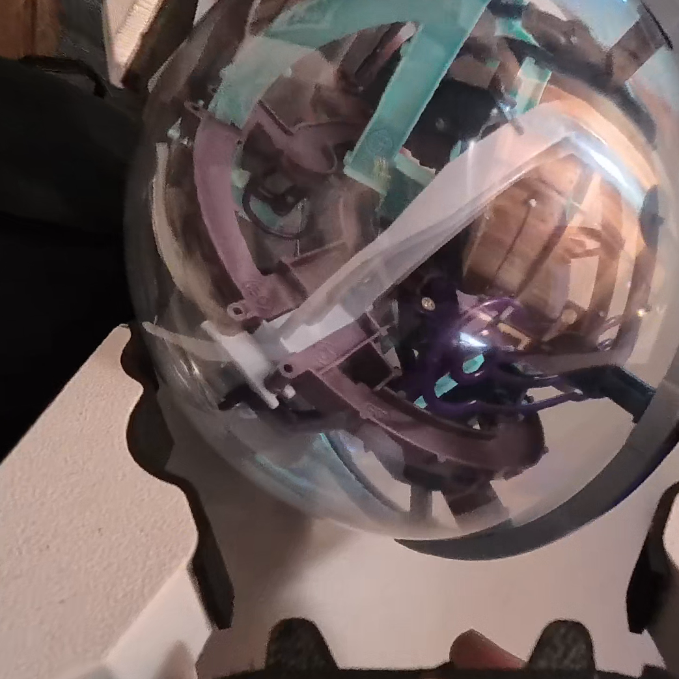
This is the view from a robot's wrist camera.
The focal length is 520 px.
What's the length of the vector from point (545, 597) to point (649, 23)?
A) 39.8 centimetres
B) 70.0 centimetres
C) 123.2 centimetres
D) 22.6 centimetres

D) 22.6 centimetres

Estimate, in the real 3D scene, the distance from point (595, 469) to point (564, 151).
A) 11.8 centimetres
B) 5.8 centimetres

B) 5.8 centimetres

From the viewpoint of this shot, is point (649, 23) under 4 centimetres away?
A) Yes
B) No

B) No

closest to cam between point (545, 597) and point (564, 151)?
A) point (564, 151)
B) point (545, 597)

A) point (564, 151)

In this picture, how far from the camera is point (278, 339)?
A) 1.6 centimetres
B) 5.4 centimetres
C) 9.9 centimetres
D) 3.0 centimetres

C) 9.9 centimetres

